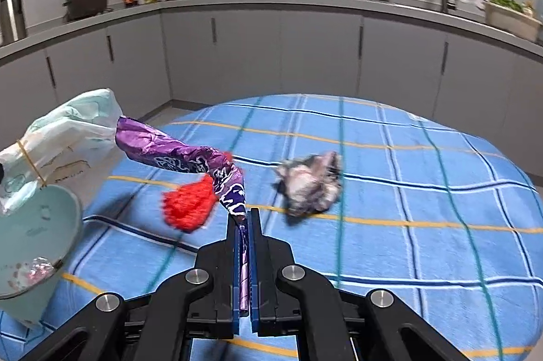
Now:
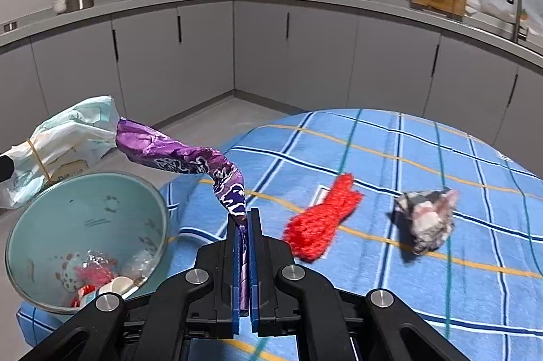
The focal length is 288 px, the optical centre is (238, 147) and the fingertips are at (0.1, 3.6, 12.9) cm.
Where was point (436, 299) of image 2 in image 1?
[323, 258]
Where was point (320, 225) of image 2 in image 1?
[192, 198]
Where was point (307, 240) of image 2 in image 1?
[180, 211]
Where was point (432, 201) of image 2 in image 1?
[308, 164]
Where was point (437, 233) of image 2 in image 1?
[313, 193]
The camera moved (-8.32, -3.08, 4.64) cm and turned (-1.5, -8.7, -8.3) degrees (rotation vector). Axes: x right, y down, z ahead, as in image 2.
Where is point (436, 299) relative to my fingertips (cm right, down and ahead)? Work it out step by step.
Same point in image 1: (323, 258)
Lens distortion: too large to triangulate
Depth by eye: about 19.3 cm
Right of the camera: about 18.6 cm
Down from the camera: about 14.4 cm
From the fingertips = (right, down, depth) - fingertips = (18.6, 14.4, 19.3) - (0.1, 3.6, 12.9) = (18.5, 10.8, 6.4) cm
Would closing now pinch that exact spot? no
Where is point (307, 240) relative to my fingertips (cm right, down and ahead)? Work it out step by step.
Same point in image 1: (180, 211)
Lens distortion: too large to triangulate
Depth by eye: about 23.9 cm
Right of the camera: about 6.1 cm
Down from the camera: about 8.2 cm
From the fingertips = (right, down, depth) - fingertips = (6.1, 8.2, 23.9) - (0.1, 3.6, 12.9) = (6.0, 4.6, 11.0) cm
Would closing now pinch that exact spot? no
